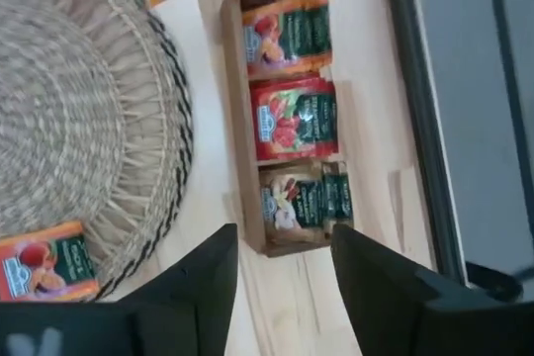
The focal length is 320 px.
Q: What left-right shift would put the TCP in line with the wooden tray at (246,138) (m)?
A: left by 0.018
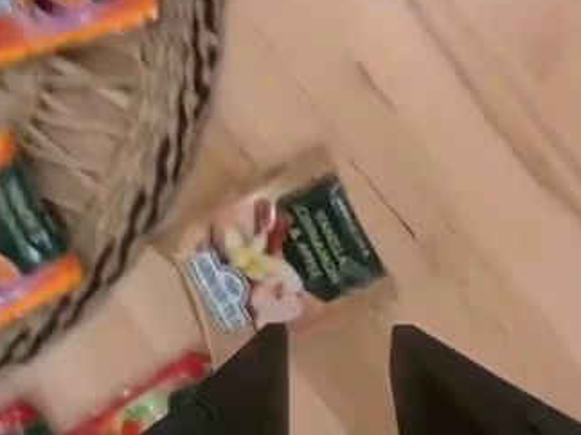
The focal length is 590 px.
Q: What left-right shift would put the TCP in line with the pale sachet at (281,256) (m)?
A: left by 0.012
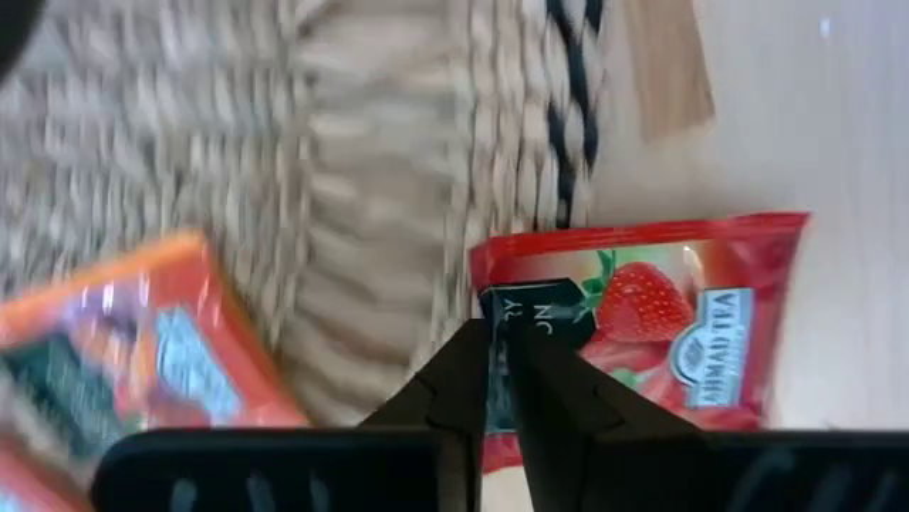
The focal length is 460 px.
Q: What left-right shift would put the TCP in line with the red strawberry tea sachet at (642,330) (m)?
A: right by 0.032
